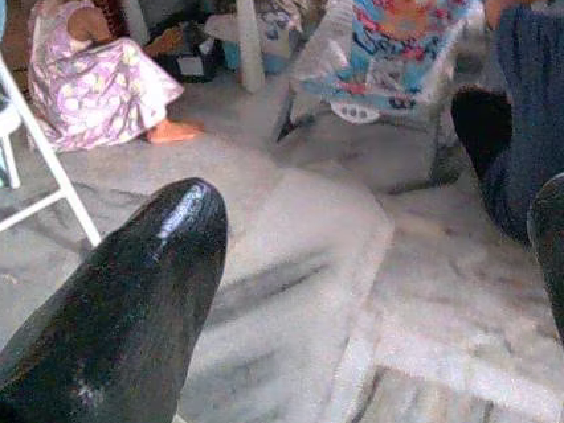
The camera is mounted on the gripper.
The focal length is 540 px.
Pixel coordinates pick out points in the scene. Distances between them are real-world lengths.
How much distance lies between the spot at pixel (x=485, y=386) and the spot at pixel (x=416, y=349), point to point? About 5.1 inches.
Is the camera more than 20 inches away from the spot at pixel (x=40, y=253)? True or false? True.
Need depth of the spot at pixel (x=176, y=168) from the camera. About 54.3 inches.
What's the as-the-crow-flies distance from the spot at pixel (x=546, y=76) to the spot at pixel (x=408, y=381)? About 22.9 inches.
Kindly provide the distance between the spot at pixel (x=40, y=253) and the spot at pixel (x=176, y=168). About 14.3 inches.
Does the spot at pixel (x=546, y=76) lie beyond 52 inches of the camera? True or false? False.
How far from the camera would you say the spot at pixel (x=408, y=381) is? About 35.8 inches.
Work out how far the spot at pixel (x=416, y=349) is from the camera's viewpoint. About 37.3 inches.
